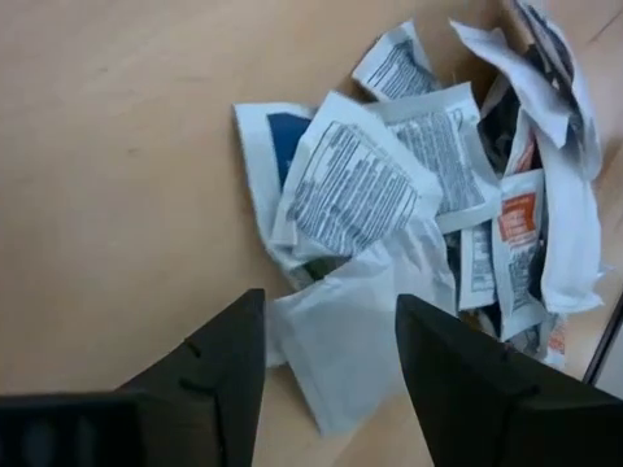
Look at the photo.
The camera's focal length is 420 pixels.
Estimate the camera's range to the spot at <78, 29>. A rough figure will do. 9 centimetres from the camera.
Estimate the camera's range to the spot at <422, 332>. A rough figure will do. 9 centimetres from the camera.
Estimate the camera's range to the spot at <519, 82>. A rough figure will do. 14 centimetres from the camera.
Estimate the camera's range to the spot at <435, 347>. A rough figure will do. 8 centimetres from the camera.
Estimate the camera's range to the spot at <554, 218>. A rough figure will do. 15 centimetres from the camera.
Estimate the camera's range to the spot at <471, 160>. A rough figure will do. 14 centimetres from the camera.
